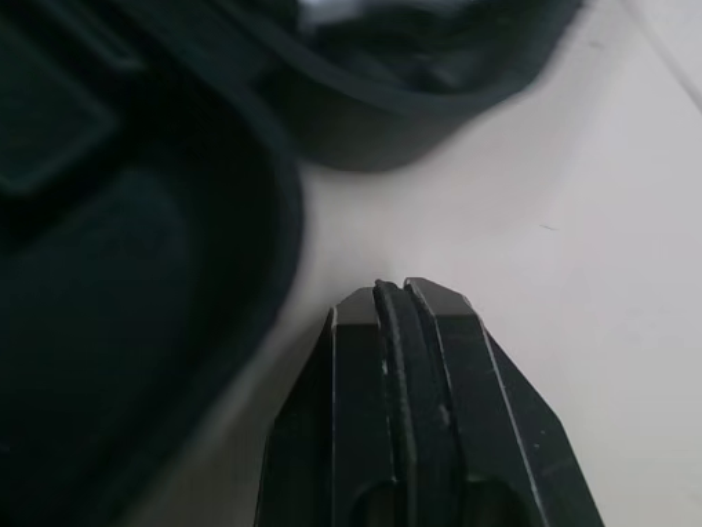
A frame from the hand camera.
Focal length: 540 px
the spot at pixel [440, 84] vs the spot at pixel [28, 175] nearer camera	the spot at pixel [28, 175]
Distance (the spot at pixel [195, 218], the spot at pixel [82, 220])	17mm
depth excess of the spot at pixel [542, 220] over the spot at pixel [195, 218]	36mm
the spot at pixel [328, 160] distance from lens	104mm
